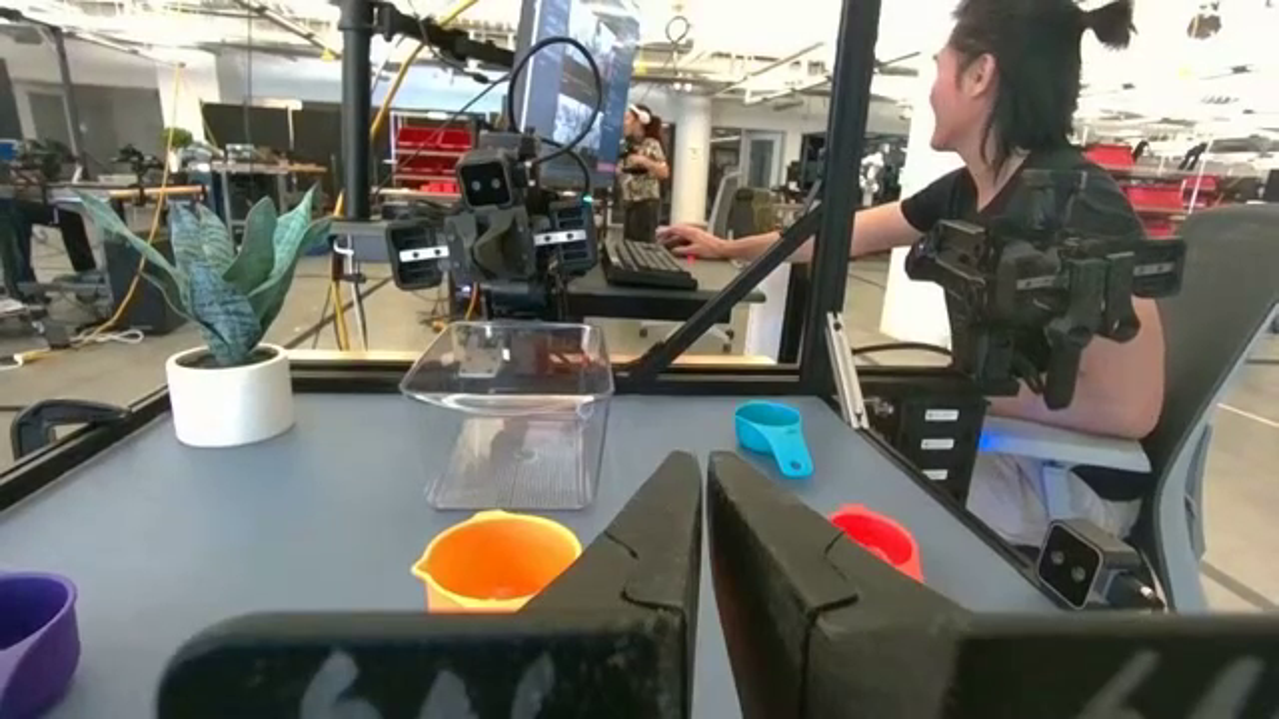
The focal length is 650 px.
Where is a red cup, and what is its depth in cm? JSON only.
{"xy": [886, 532], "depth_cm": 44.5}
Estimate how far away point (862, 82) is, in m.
0.714
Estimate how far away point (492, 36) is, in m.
1.263
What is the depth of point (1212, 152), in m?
3.851
